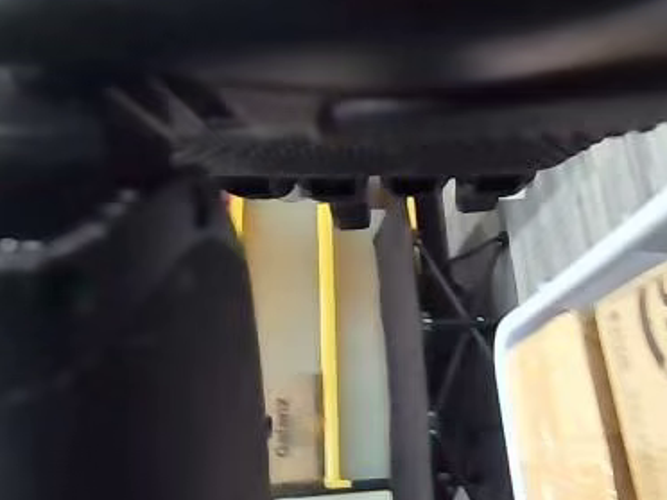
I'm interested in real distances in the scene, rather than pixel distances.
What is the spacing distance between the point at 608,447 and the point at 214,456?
1.114 feet

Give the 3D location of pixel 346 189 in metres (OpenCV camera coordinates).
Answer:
(0.003, -0.011, 0.100)

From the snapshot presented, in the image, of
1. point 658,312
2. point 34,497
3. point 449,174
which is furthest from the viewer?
point 658,312

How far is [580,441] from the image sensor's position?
356 millimetres

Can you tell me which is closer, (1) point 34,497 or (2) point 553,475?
(1) point 34,497

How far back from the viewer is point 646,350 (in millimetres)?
303

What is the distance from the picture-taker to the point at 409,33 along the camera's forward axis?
0.050 m

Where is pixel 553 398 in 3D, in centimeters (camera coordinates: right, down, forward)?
(16.8, 11.4, 39.5)

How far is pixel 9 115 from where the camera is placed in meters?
0.052

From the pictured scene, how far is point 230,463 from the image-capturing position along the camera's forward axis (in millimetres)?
63

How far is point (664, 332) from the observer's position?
11.37 inches

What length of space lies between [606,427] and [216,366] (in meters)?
0.341

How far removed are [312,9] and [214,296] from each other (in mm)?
32

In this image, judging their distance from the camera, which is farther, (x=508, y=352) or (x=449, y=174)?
(x=508, y=352)

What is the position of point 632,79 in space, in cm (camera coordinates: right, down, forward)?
(2.9, -1.7, 5.3)

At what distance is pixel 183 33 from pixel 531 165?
5.1 centimetres

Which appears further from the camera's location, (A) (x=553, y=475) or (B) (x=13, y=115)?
(A) (x=553, y=475)

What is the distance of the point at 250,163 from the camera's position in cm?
7.5

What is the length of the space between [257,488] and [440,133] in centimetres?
5.1

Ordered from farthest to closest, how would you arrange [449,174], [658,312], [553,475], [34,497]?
[553,475], [658,312], [449,174], [34,497]

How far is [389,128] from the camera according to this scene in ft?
0.202

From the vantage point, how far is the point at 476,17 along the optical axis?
0.049 metres
